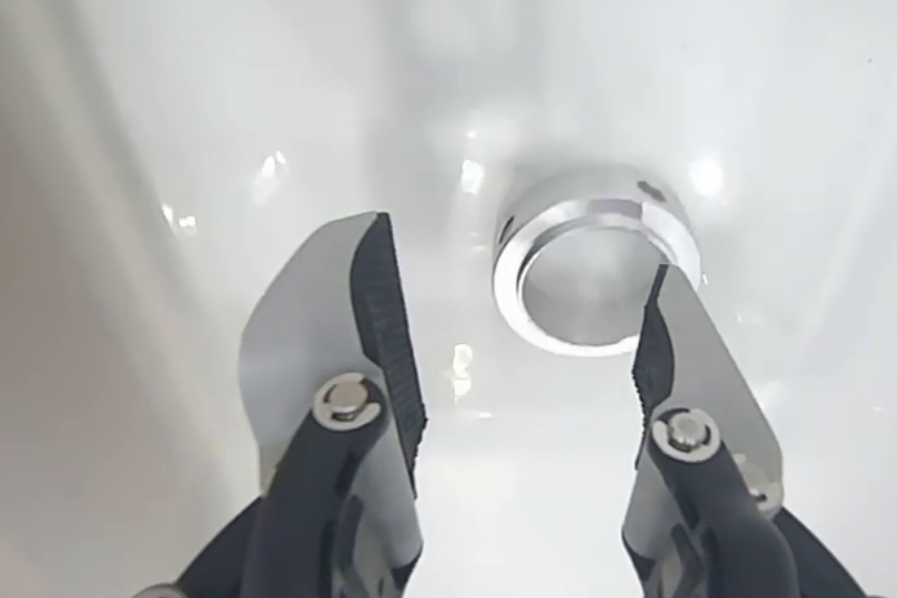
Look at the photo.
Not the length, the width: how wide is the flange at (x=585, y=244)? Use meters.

0.05 m

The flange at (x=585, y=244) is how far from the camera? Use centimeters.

15 cm

